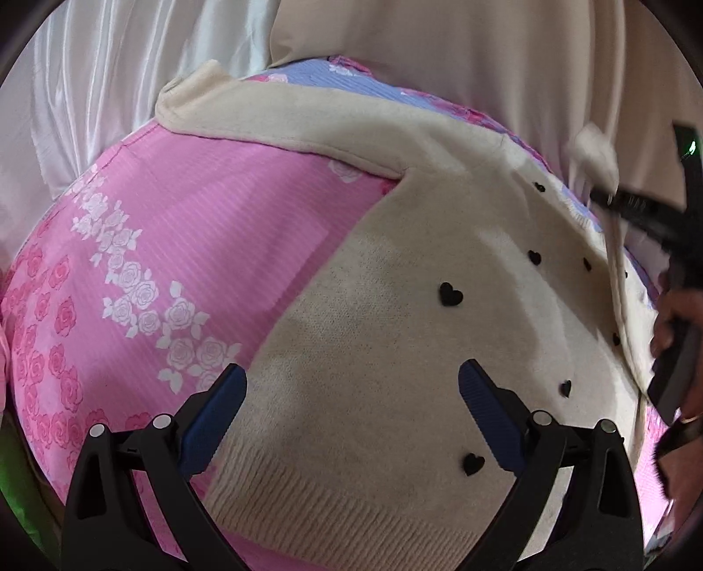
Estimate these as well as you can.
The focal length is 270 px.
Distance of the surface at <337, 432> from the lens? Answer: About 5.7 inches from the camera.
Distance of the surface at <372, 363> from the lens? Answer: About 6.5 inches from the camera.
Distance of the surface at <462, 458> from the lens? Answer: About 5.9 inches from the camera.
Distance of the surface at <117, 265> from the lens? Answer: About 6.7 inches from the camera.
Distance of the surface at <468, 346> from the lens? Answer: About 7.2 inches from the camera.
Distance of the surface at <239, 255> from the lens? Answer: About 7.6 inches from the camera.
For this image, determine the depth of the surface at <440, 336>. Answer: Maybe 7.1 inches.
